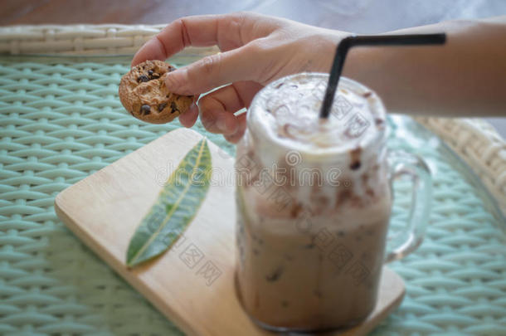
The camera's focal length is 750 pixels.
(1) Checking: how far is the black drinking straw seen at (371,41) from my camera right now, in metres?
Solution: Its depth is about 0.39 metres.
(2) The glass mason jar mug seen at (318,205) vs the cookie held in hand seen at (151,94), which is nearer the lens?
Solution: The glass mason jar mug sits closer.
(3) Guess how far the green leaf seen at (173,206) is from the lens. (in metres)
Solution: 0.48 metres from the camera.
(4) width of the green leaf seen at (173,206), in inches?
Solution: 1 inch or so.
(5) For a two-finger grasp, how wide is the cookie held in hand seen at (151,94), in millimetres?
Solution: 45 millimetres or so.
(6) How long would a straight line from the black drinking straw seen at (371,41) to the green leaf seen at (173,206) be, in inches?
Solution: 7 inches or so.
